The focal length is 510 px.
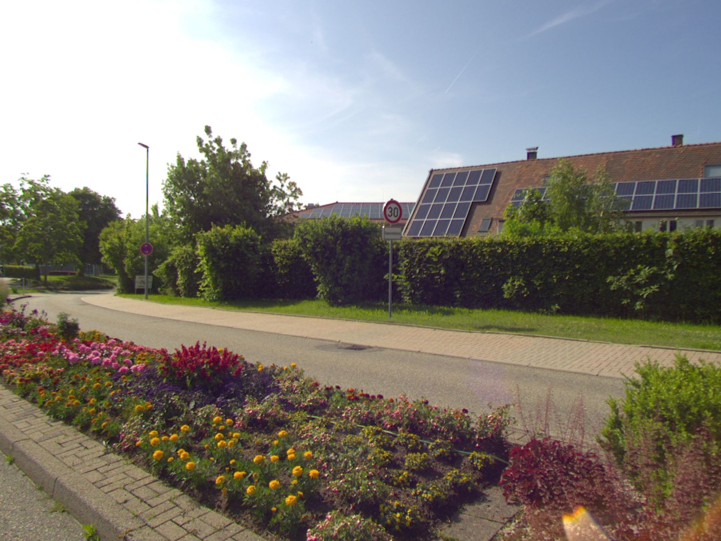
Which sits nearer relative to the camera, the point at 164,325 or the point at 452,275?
the point at 164,325

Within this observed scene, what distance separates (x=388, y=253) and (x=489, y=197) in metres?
20.0

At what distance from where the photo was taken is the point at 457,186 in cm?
3790

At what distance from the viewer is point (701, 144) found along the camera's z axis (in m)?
30.9

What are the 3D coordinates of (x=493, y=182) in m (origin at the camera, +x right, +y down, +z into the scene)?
(9.44, -6.09, 36.64)

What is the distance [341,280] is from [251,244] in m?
5.34

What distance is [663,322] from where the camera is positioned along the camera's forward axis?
12331 millimetres

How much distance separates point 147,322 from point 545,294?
11.8m

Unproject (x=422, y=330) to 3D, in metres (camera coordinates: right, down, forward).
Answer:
(1.39, 1.31, 11.71)

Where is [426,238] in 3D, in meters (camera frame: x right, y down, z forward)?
(2.20, -1.02, 17.13)

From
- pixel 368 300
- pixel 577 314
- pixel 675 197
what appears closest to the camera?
pixel 577 314

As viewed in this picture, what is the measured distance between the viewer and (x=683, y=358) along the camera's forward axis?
8205mm

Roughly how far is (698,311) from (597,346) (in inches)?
194

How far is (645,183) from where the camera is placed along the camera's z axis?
100 feet

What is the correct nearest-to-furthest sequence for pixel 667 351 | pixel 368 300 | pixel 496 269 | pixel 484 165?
pixel 667 351
pixel 496 269
pixel 368 300
pixel 484 165

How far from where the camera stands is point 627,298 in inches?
517

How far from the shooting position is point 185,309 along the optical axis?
19.3 metres

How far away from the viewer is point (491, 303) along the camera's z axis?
51.7ft

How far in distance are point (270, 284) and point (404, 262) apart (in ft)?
21.7

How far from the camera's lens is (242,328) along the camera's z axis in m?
13.5

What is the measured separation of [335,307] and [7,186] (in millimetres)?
77139

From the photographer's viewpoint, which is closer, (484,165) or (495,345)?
(495,345)

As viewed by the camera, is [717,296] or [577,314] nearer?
[717,296]
